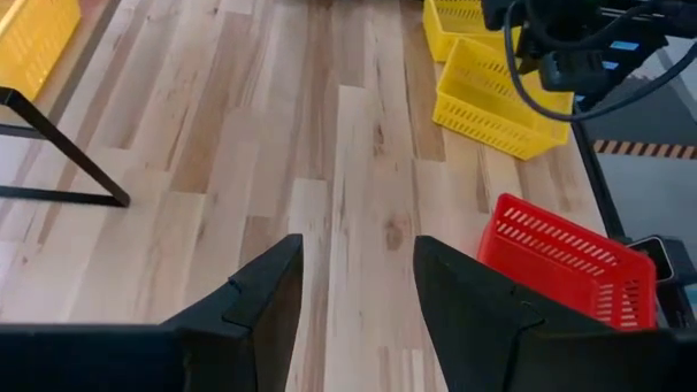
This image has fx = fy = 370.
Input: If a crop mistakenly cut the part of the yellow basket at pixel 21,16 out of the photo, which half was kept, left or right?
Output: right
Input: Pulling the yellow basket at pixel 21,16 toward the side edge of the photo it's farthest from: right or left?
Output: right
